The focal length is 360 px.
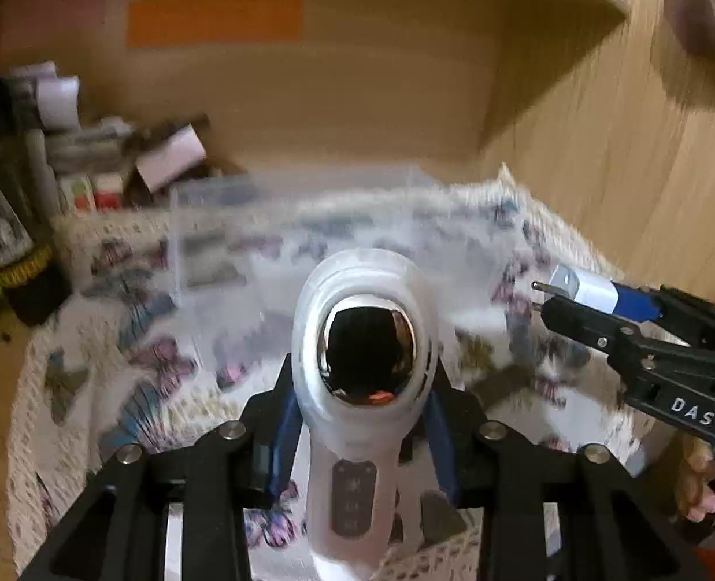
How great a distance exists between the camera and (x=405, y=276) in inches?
4.09

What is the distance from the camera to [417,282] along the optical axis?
10.6 centimetres

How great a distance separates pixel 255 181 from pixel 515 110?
39.8 centimetres

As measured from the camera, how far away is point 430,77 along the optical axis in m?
0.43

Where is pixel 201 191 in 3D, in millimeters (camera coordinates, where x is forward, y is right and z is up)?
(289, -141, 88)

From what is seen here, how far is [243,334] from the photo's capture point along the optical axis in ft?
0.70

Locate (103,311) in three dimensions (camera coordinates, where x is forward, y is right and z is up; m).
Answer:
(0.239, -0.210, -0.020)

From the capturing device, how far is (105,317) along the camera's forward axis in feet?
0.78

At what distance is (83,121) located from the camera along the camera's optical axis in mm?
246

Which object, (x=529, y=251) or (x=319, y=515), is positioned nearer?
(x=319, y=515)

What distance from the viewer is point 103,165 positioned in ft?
0.81

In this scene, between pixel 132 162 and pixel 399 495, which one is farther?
pixel 132 162

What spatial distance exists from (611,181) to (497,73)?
0.26 meters

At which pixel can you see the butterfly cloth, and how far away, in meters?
(132,362), 0.214 meters

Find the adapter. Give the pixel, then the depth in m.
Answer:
(577, 290), 0.173 m

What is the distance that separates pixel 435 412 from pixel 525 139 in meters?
0.49

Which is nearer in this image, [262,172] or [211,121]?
[211,121]

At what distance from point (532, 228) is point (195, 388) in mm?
458

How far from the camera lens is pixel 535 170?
0.44 metres
